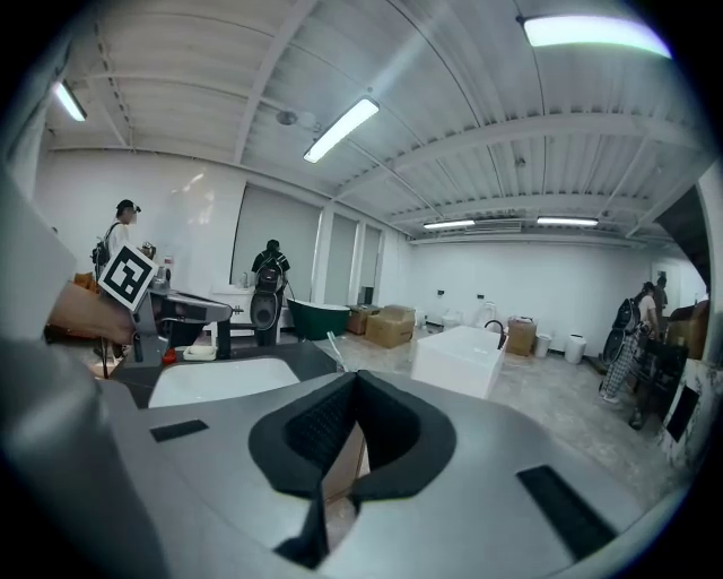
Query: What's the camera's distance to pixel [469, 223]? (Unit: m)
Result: approx. 2.970 m
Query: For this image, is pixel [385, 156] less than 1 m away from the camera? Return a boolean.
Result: false
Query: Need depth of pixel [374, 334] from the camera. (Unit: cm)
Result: approx. 294.5 cm
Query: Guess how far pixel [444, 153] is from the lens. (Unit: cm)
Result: approx. 154.6 cm
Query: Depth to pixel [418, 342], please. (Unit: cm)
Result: approx. 155.7 cm
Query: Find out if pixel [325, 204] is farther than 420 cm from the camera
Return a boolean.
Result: false
